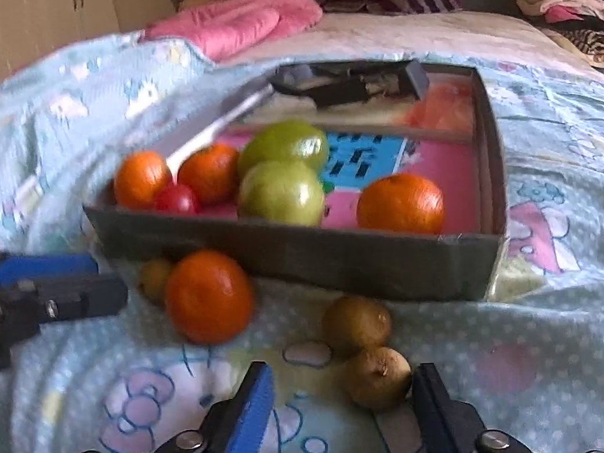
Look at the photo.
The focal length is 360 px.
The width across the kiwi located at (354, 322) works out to 2.7 cm.
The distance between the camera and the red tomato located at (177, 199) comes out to 17.0 cm.
